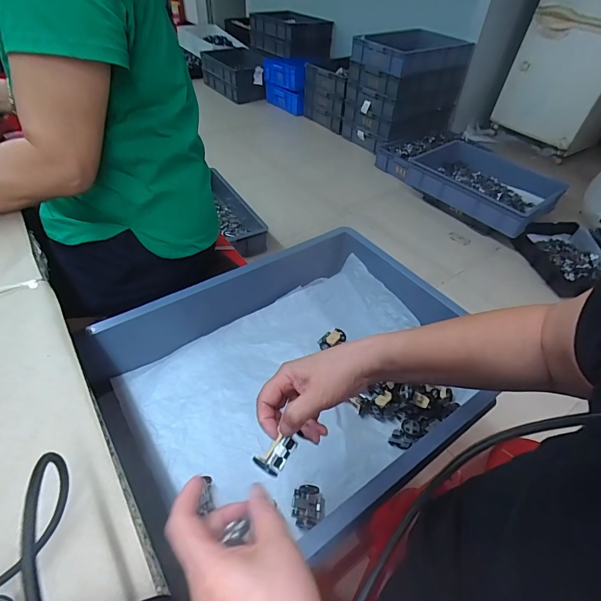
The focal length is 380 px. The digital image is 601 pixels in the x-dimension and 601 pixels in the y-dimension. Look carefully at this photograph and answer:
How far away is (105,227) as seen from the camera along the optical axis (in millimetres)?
599

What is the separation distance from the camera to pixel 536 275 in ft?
5.220

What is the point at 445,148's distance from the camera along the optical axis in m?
1.992

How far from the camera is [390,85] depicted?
7.146 ft

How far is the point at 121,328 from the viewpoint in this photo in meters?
0.582

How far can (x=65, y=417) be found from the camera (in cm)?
30.4

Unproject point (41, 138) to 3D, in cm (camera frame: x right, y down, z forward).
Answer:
(-31.3, -19.6, 45.6)

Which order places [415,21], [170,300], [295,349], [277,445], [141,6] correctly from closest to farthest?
[277,445] < [141,6] < [170,300] < [295,349] < [415,21]

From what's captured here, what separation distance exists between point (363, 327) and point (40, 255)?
0.538 meters

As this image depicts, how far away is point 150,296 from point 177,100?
1.097ft

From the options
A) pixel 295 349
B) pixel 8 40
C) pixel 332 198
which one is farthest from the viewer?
pixel 332 198

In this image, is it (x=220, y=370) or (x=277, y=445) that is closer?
(x=277, y=445)

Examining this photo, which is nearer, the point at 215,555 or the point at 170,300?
the point at 215,555

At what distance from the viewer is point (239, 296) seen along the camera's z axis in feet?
2.291

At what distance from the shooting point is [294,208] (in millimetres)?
1907

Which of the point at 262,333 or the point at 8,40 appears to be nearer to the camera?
the point at 8,40

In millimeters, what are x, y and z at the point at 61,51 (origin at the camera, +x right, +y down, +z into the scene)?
(-271, -282, 427)

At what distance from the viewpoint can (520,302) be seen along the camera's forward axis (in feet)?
5.056

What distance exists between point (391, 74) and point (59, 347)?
2337mm

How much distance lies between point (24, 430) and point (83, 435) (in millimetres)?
46

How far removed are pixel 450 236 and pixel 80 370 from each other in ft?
5.808

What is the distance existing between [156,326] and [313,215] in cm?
141.5

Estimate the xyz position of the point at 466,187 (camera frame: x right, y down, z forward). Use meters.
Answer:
(0.778, -0.527, 1.766)
